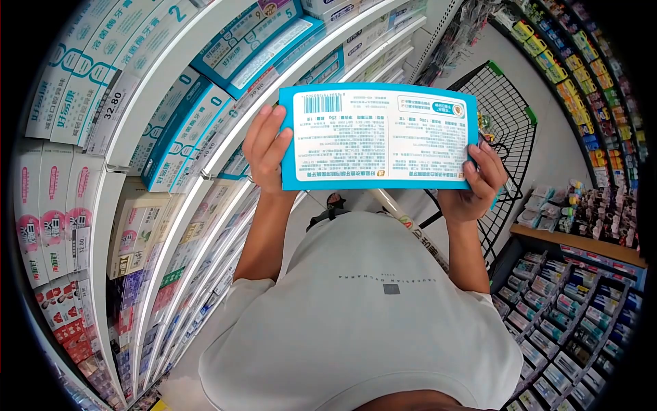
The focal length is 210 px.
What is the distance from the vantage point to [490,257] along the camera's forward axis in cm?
135.8

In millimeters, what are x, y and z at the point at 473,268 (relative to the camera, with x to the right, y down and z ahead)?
(239, 100, 291)

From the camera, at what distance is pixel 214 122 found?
292mm

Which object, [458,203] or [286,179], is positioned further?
[458,203]

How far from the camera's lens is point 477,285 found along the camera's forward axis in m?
0.293

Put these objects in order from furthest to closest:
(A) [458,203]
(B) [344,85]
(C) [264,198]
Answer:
(C) [264,198]
(A) [458,203]
(B) [344,85]

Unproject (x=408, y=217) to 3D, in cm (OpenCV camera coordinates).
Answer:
(16.1, 1.8, 43.3)

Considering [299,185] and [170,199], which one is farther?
[170,199]

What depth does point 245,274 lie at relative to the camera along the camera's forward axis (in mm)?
320

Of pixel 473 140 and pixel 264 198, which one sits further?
pixel 264 198

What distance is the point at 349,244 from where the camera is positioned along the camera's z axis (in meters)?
0.319

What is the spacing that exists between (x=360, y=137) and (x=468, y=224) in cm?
22.2

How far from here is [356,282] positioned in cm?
23.1

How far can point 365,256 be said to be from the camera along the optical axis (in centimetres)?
28.5

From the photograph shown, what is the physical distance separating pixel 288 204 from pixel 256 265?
0.119m

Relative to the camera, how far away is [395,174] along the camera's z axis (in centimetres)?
20.5

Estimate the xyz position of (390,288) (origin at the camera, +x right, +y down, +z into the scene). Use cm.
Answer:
(6.6, 9.1, 22.4)

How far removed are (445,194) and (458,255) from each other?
0.119 metres

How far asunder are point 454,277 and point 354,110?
315mm

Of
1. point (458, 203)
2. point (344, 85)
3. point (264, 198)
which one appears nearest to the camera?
point (344, 85)

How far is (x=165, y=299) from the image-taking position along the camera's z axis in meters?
0.547

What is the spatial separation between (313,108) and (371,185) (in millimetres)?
98

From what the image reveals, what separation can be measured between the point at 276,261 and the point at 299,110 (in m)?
0.253
